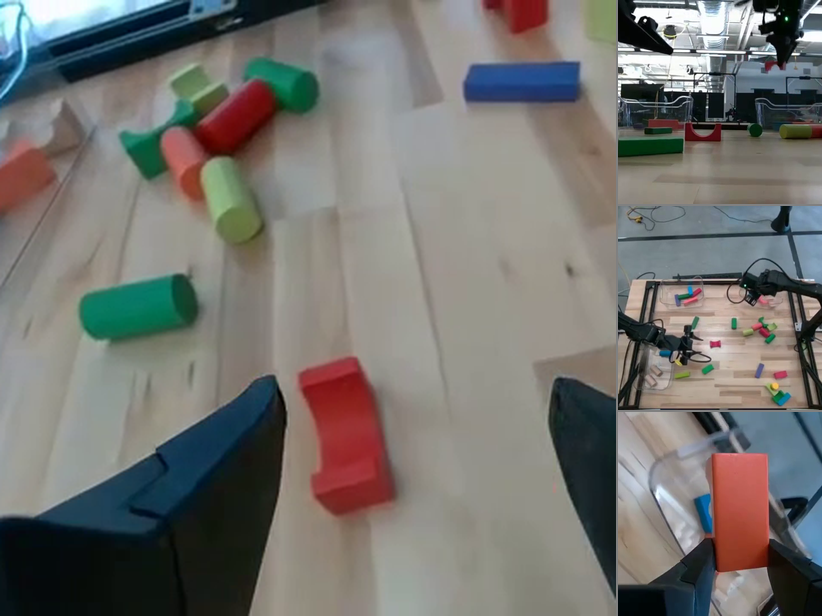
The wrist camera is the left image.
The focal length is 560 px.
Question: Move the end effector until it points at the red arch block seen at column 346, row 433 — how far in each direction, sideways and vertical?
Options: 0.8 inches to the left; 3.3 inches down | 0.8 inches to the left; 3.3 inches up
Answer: 0.8 inches to the left; 3.3 inches down

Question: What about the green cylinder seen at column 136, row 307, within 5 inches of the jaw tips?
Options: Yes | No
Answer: No

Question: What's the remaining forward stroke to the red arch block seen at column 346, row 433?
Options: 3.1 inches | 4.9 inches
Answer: 4.9 inches

